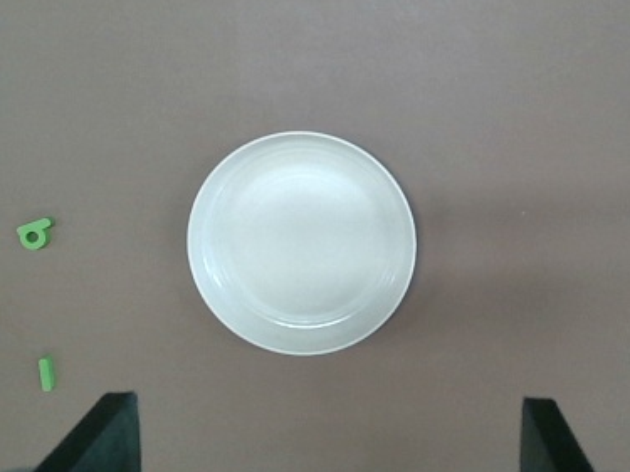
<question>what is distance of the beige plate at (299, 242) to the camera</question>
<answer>23.3 inches</answer>
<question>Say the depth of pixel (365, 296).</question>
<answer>23.1 inches</answer>
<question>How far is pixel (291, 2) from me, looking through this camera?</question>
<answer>21.8 inches</answer>
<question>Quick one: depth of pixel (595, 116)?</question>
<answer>21.2 inches</answer>
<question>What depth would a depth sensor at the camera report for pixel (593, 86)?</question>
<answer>21.0 inches</answer>
